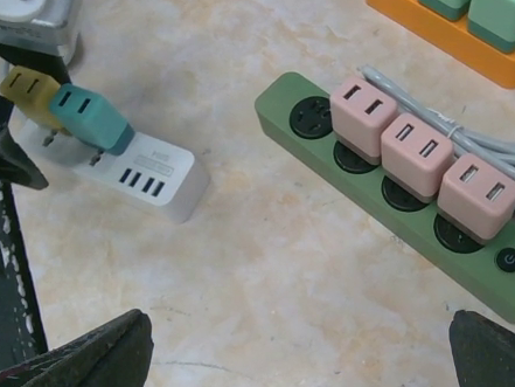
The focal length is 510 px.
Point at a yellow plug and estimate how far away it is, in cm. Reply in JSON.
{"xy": [29, 85], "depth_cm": 36.0}
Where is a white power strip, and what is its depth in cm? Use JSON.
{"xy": [157, 173], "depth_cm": 37.2}
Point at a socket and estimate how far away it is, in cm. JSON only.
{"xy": [514, 292], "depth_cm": 30.5}
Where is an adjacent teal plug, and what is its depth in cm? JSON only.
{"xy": [500, 20], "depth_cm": 34.2}
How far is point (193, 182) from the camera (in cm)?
37.8
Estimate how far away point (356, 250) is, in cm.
36.0
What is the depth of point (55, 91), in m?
0.36
